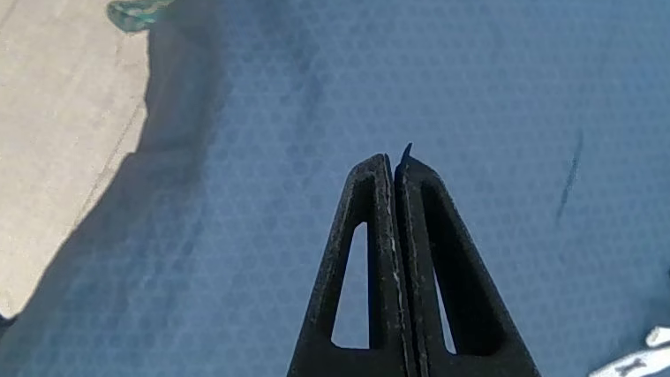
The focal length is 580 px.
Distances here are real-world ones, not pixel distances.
**How distant is point <215, 222> from point <458, 108>?**
0.119 m

**Determine the distance from point <26, 140> to point <265, 365>.**
0.646 m

**How far from the camera would you say point <26, 140> is?**
0.743 m

**please estimate depth for point <265, 365>**
0.234 m

**From this vantage point, how far off is point <167, 127>?**
0.266 m

